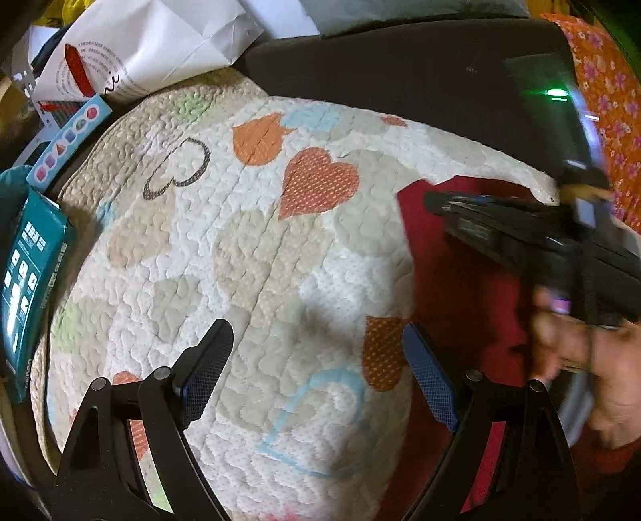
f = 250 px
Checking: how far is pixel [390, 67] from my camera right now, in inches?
10.6 inches

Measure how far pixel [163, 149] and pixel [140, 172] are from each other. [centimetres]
5.4 centimetres

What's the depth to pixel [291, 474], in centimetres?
14.1 centimetres

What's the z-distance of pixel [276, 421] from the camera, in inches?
6.4 inches

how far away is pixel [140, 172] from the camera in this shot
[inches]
11.6 inches

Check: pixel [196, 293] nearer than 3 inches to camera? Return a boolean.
false

